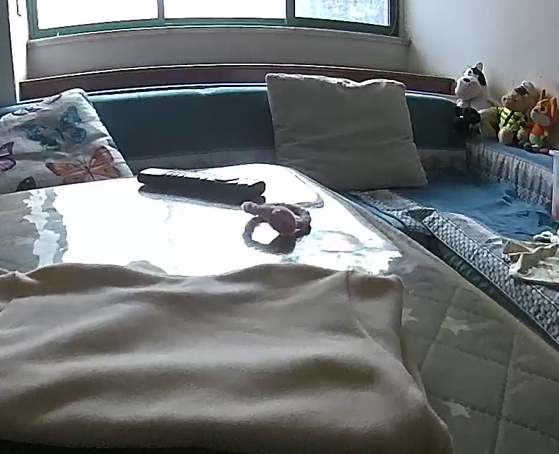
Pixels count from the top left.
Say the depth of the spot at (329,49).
That's 286.6 centimeters.
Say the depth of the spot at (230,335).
That's 26.3 centimeters.
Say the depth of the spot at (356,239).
That's 47.4 centimeters.
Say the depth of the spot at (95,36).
That's 244.6 centimeters.
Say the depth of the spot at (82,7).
That's 251.1 centimeters.
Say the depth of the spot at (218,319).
That's 27.8 centimeters.
